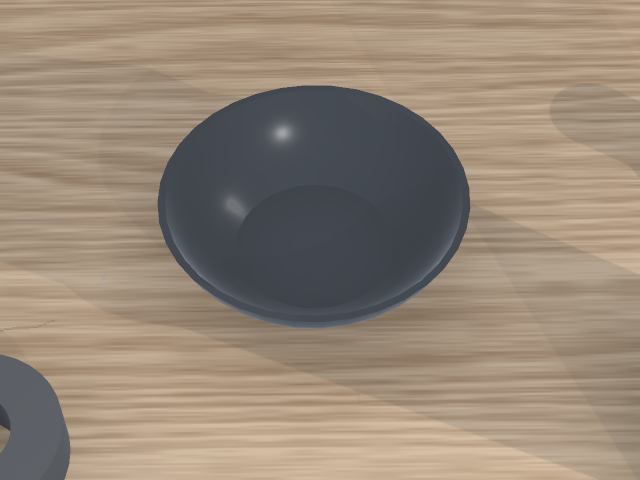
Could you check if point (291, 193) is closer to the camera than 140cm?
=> yes
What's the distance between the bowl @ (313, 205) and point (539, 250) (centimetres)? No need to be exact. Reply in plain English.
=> That's roughly 10cm.
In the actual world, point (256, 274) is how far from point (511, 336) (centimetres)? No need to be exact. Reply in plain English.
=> About 10cm, straight-line.
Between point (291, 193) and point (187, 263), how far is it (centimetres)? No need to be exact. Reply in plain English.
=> Best guess: 8cm.
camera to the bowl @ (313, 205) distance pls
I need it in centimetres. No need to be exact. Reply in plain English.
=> Close to 56cm.
